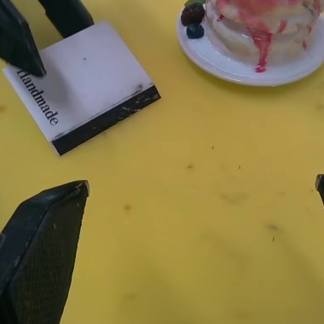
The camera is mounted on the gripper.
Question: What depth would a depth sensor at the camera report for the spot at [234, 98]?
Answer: 0.250 m

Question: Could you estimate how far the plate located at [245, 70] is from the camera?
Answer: 0.243 m

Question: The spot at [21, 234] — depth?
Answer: 0.068 m

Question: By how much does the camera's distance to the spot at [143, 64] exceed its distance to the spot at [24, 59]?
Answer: 0.077 m

